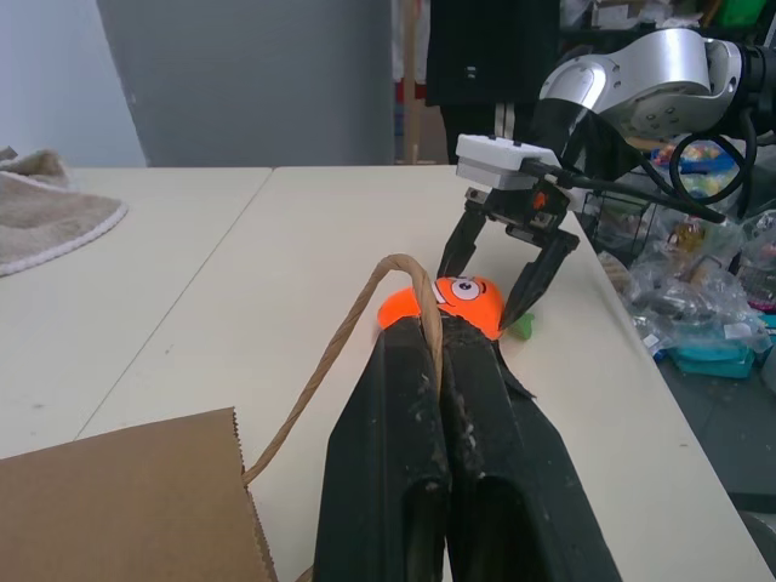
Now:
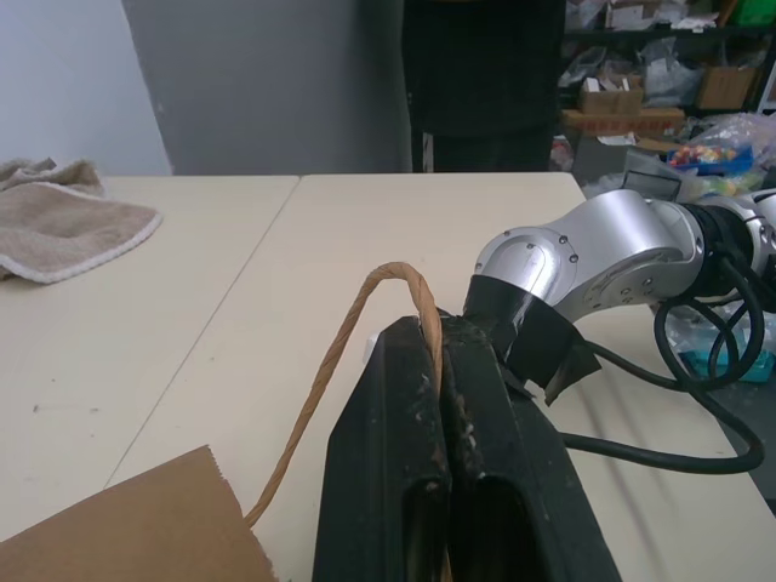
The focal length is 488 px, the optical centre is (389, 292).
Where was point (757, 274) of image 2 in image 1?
moved
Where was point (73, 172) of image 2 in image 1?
[35, 162]
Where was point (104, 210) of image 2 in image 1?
[66, 201]
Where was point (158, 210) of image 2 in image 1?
[123, 201]
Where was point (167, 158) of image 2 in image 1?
[142, 149]
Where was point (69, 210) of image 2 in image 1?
[28, 200]
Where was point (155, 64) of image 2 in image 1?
[127, 53]
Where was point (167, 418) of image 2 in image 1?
[113, 418]
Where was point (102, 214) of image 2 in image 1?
[63, 204]
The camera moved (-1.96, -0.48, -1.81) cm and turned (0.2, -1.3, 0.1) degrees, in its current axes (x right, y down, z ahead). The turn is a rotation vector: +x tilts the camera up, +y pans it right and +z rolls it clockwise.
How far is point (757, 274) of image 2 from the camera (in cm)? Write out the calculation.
Match in image 1: it moved, so can't triangulate
Depth ~ 25.3 cm
